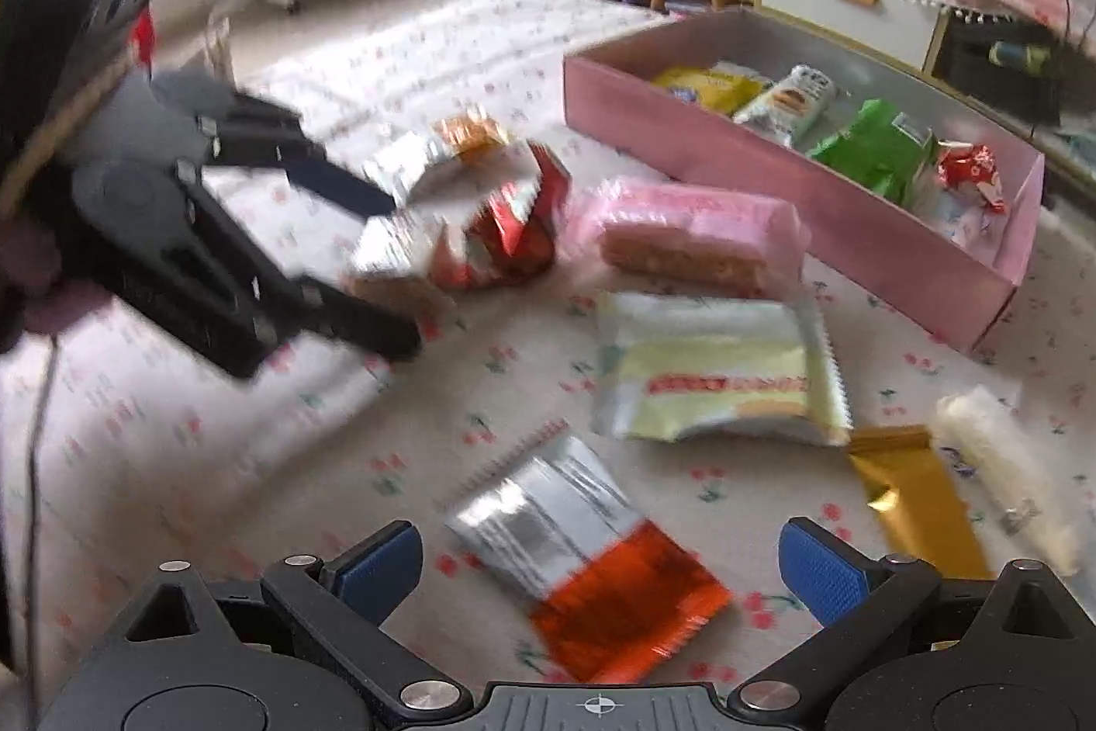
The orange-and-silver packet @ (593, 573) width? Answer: It's about 4.3 centimetres across.
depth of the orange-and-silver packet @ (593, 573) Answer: Around 15.2 centimetres.
